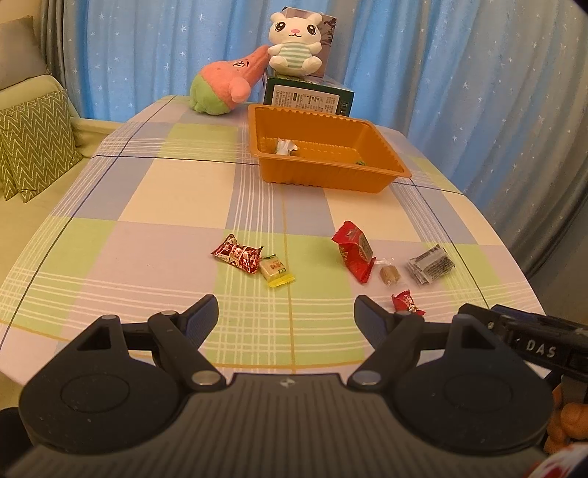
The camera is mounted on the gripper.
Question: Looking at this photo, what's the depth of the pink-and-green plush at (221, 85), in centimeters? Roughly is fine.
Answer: 57 centimeters.

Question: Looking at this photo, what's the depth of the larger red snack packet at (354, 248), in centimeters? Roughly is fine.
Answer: 30 centimeters.

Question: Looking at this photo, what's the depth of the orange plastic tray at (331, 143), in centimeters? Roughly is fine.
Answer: 57 centimeters.

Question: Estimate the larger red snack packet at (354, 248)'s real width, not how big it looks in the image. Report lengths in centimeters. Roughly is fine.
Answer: 3 centimeters.

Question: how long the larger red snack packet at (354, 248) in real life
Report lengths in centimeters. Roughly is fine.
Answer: 7 centimeters.

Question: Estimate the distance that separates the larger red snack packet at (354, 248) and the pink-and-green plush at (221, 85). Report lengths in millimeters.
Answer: 506 millimeters.

